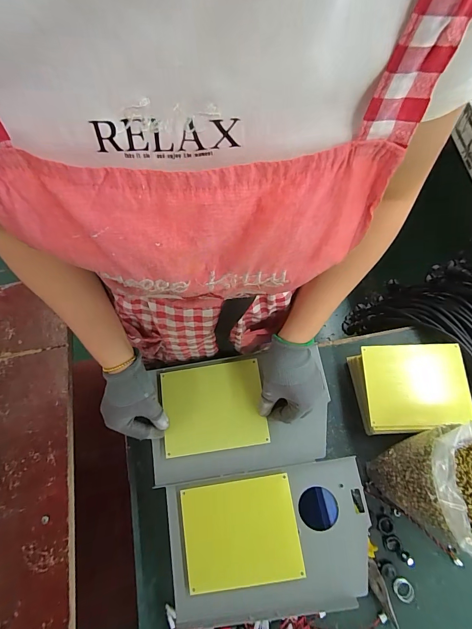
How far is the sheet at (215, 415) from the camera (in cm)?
49.2
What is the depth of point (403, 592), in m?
0.469
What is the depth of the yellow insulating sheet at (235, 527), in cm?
44.3
